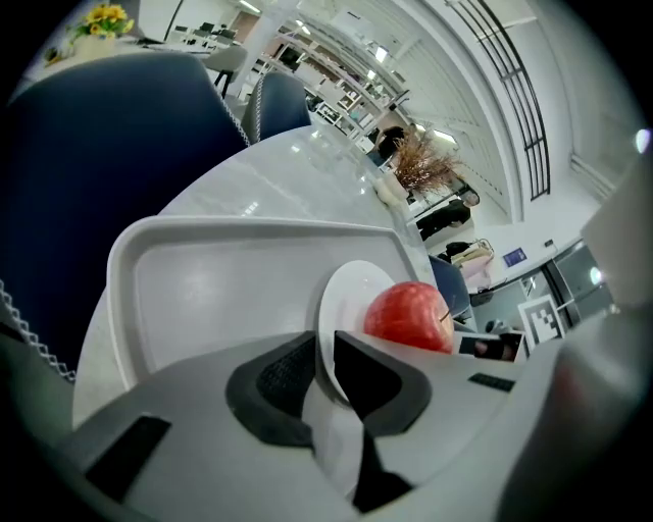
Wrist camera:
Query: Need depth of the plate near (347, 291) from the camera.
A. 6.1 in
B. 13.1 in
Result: A
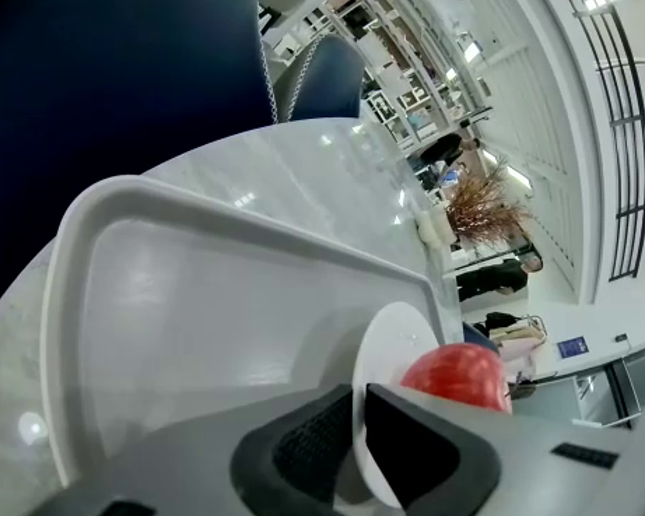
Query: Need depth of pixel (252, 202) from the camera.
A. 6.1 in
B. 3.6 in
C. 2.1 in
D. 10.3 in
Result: A
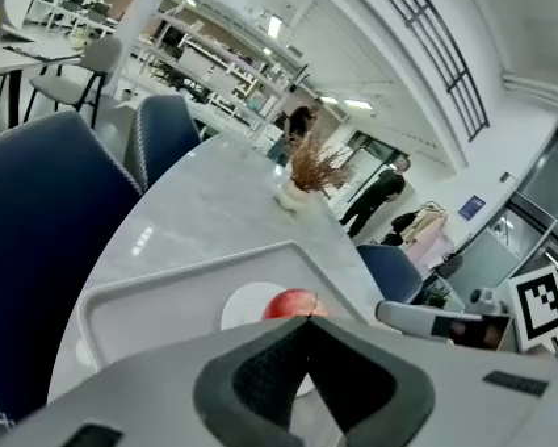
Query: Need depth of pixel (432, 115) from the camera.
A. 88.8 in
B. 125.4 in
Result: A
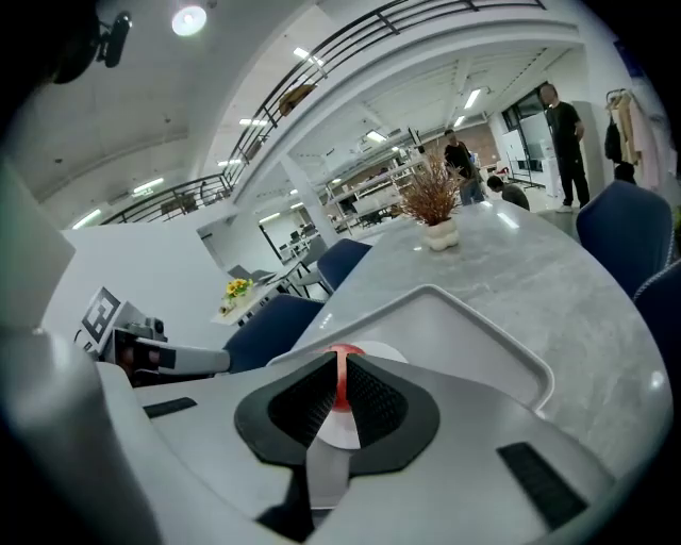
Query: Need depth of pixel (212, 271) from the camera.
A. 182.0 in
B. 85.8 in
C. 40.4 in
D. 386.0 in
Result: B
